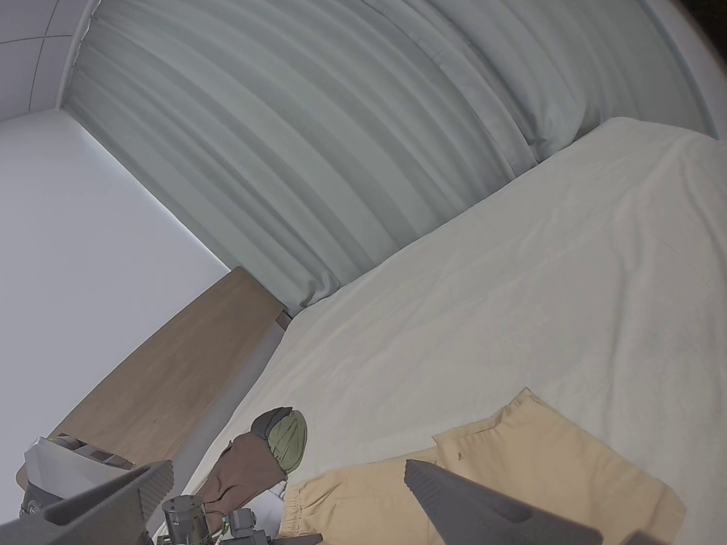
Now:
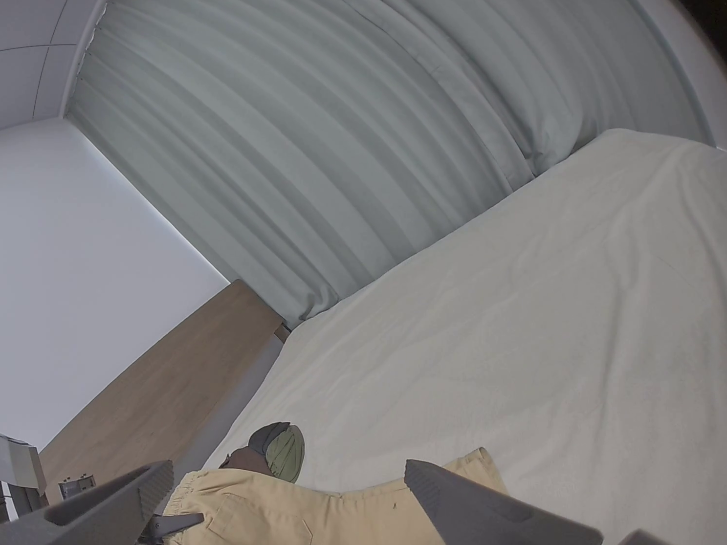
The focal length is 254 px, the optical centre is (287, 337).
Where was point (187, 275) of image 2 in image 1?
[187, 263]
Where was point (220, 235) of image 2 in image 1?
[220, 222]
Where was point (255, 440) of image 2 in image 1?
[258, 425]
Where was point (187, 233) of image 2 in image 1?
[186, 221]
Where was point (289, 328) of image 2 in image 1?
[290, 315]
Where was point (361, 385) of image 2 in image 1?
[364, 369]
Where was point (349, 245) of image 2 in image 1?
[351, 231]
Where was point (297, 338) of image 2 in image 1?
[299, 325]
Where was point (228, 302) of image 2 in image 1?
[229, 289]
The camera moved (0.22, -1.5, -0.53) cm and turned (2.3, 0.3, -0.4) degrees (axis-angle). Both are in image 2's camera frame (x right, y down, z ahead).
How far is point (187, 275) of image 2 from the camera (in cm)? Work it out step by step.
Match in image 1: (187, 263)
Lens distortion: small
Without the rotation = (187, 263) rotated by (-2.3, -0.3, 0.4) degrees = (187, 273)
Parallax in y = 273 - 275 = -2 px, too small to triangulate
Estimated depth ~ 140.1 cm
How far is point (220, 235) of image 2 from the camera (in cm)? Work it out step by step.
Match in image 1: (220, 222)
Lens distortion: small
Without the rotation = (220, 222) rotated by (-2.3, -0.3, 0.4) degrees = (220, 233)
Parallax in y = 233 - 235 = -2 px, too small to triangulate
Estimated depth ~ 138.0 cm
